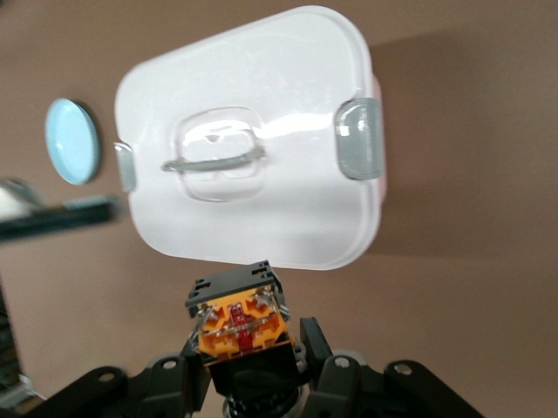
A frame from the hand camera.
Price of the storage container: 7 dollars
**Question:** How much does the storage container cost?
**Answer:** It costs 7 dollars.

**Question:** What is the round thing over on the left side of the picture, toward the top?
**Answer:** It looks like a small light blue plate or dish.

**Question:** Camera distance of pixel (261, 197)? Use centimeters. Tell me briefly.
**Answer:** It's about 33.9 centimetres away.

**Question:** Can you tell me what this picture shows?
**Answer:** A robot gripper with an orange and black part is near a white lidded container with grey clips, with a small light blue round dish beside it on a brown surface.

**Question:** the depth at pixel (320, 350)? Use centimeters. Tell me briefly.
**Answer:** 12.5 centimetres, roughly.

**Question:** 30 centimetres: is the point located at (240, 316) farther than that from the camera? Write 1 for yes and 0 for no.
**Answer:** 0

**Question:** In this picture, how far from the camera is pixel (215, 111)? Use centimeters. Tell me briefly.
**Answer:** Looks like 35.1 centimetres.

